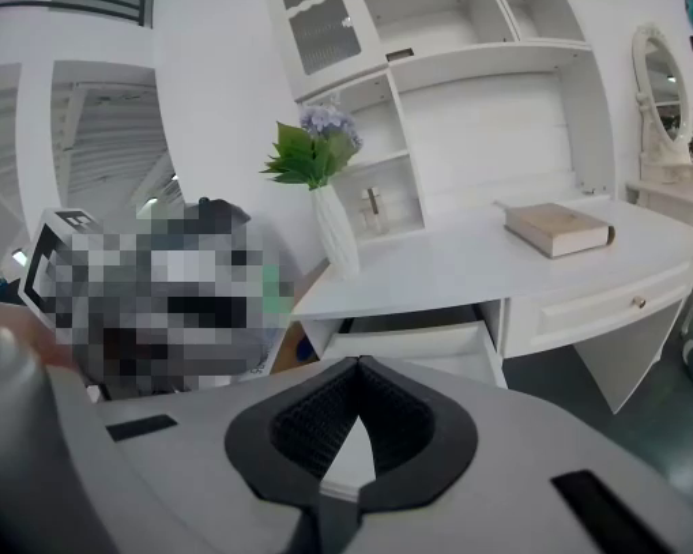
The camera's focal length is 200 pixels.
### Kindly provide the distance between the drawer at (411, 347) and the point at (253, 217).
approximately 97.8cm

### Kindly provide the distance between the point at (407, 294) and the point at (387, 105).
approximately 72.8cm

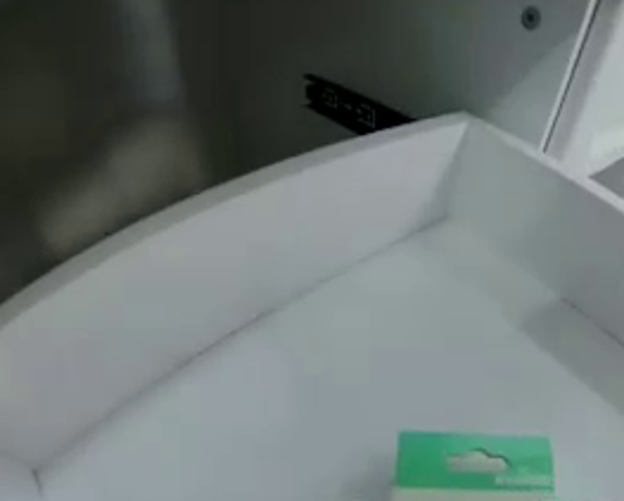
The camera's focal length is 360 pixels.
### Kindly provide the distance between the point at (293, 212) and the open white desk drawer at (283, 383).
approximately 8.8cm

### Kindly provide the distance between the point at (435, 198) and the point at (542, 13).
approximately 14.0cm

